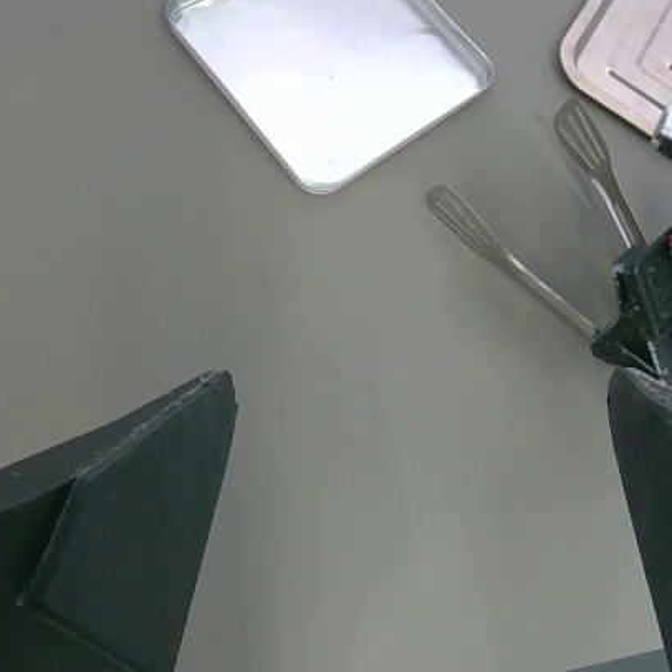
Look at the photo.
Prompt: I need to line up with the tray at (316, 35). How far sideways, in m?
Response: 0.080 metres to the left

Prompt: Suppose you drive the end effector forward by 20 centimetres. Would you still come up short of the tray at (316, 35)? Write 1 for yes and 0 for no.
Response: 1

